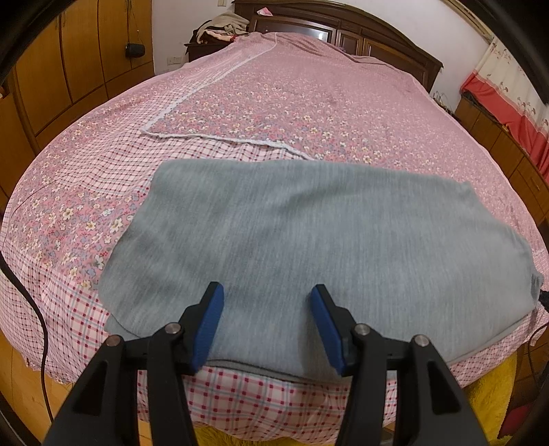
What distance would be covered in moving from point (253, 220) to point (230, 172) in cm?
4.8

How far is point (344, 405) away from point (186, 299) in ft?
0.345

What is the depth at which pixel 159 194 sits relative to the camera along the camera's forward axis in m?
0.140

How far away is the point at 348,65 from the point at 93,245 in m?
1.396

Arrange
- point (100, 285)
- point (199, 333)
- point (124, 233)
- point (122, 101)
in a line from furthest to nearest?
point (122, 101) > point (124, 233) > point (100, 285) > point (199, 333)

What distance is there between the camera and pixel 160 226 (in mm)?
126

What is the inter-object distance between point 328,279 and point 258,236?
50 millimetres

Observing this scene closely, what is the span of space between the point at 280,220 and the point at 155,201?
9.0 cm

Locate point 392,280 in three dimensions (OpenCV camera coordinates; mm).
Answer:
(89, 31, 126)

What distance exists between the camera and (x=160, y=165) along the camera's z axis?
0.514 ft

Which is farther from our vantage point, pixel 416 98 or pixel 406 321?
pixel 416 98

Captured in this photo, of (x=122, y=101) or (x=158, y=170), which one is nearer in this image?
(x=158, y=170)

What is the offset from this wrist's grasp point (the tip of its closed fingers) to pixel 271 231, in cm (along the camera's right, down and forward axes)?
(0.5, -3.8, 0.6)

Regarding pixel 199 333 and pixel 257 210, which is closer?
pixel 199 333

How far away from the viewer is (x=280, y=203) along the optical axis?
0.150 m

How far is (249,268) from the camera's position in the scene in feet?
0.394

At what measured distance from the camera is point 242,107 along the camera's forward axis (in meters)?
0.245

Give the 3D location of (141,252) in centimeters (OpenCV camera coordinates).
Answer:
(-7.6, 1.0, 11.5)

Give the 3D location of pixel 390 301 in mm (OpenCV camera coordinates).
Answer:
(82, 43, 117)

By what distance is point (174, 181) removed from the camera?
5.81 inches

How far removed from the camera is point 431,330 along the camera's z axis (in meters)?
0.106

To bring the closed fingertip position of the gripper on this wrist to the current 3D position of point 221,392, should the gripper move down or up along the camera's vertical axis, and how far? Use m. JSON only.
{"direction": "down", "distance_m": 0.040}

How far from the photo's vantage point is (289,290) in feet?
0.380

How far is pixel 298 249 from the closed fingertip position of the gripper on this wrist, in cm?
3.4

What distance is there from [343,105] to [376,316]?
0.360m

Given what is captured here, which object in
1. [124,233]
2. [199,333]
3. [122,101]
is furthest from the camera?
[122,101]

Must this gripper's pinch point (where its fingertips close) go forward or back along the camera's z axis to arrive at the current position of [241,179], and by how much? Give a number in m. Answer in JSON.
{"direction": "forward", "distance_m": 0.027}
